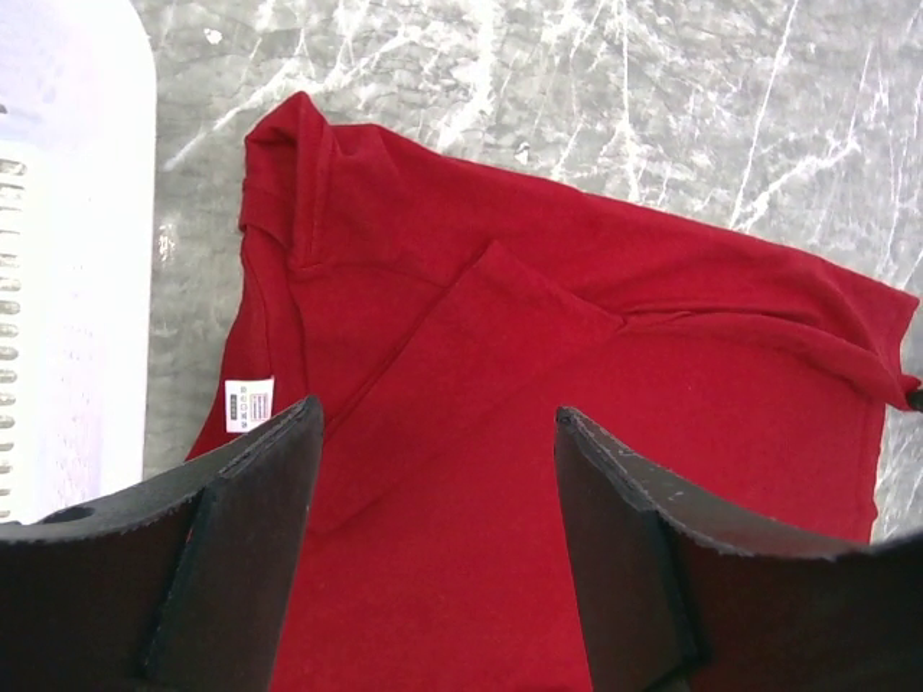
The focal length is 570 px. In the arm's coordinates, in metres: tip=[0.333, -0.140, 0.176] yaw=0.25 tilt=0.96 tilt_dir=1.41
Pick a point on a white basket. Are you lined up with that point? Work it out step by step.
White basket: at (78, 85)
Where the gripper would land if lowered vertically: (301, 376)
Offset right in the picture ≈ -0.085 m
Offset up in the picture ≈ 0.098 m
Picture right, in the arm's axes = (cos(yaw), sin(yaw)) = (cos(0.25), sin(0.25)) = (0.969, 0.247)
Picture up, in the arm's axes = (-sin(yaw), cos(yaw)) = (-0.247, 0.969)
Move = offset right * picture right + offset up * picture up = -0.085 * (0.969, 0.247) + 0.098 * (-0.247, 0.969) = (-0.107, 0.074) m
Target = tip + move = (0.333, -0.140) + (-0.107, 0.074) = (0.226, -0.066) m
Length of the move = sqrt((-0.107)^2 + 0.074^2) = 0.130 m
Lined up (within 0.02 m)? 0.130 >= 0.02, so no
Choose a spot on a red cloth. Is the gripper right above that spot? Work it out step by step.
Red cloth: at (453, 299)
Where the gripper would land if lowered vertically: (301, 376)
Offset right in the picture ≈ 0.085 m
Offset up in the picture ≈ 0.041 m
Picture right, in the arm's axes = (cos(yaw), sin(yaw)) = (cos(0.25), sin(0.25)) = (0.969, 0.247)
Picture up, in the arm's axes = (-sin(yaw), cos(yaw)) = (-0.247, 0.969)
Move = offset right * picture right + offset up * picture up = 0.085 * (0.969, 0.247) + 0.041 * (-0.247, 0.969) = (0.072, 0.061) m
Target = tip + move = (0.333, -0.140) + (0.072, 0.061) = (0.405, -0.079) m
Length of the move = sqrt(0.072^2 + 0.061^2) = 0.094 m
Lined up (within 0.02 m)? 0.094 >= 0.02, so no
